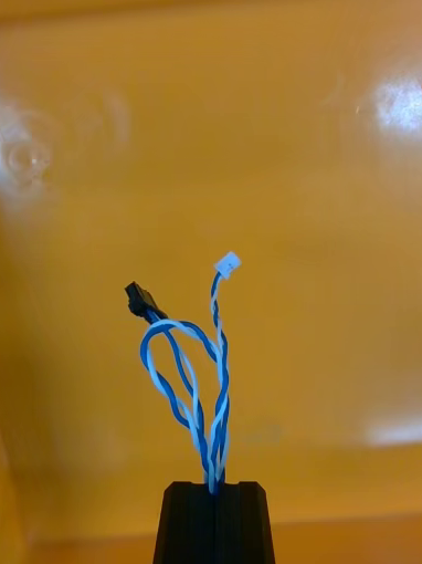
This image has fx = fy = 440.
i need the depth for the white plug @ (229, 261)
Somewhere near 20.7 cm.
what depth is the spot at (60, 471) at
24.3 cm from the camera.
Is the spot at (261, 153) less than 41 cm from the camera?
yes
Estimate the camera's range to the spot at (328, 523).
The camera is 24.9 cm from the spot at (328, 523).
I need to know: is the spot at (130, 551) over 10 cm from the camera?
yes
